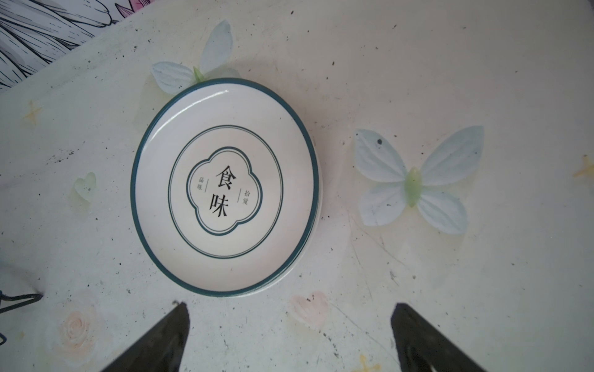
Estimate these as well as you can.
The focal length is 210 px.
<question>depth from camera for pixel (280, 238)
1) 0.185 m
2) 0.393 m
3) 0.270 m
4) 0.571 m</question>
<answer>1)</answer>
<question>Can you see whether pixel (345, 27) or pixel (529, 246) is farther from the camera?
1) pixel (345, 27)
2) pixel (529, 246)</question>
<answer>1)</answer>
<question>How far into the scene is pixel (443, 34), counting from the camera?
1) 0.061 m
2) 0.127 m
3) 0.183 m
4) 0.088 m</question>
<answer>3)</answer>
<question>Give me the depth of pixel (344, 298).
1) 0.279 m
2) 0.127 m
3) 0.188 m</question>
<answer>3)</answer>
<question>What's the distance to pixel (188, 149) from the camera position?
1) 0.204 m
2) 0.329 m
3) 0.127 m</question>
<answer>1)</answer>
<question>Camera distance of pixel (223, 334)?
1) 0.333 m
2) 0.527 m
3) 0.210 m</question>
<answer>3)</answer>
